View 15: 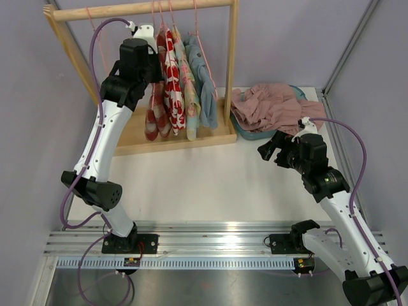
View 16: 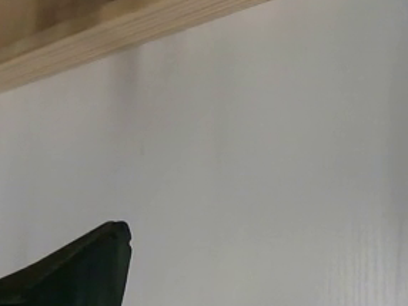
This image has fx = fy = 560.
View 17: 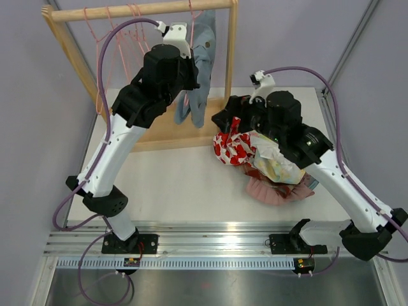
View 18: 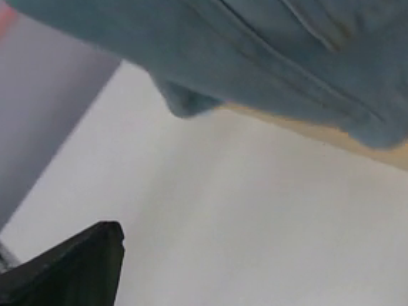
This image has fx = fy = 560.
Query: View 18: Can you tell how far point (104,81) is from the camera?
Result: 34.5 in, roughly.
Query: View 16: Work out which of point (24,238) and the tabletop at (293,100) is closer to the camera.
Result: The tabletop at (293,100).
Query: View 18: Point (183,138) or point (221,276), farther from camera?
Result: Point (183,138) lies farther out.
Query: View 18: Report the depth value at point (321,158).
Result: Maybe 23.3 in.
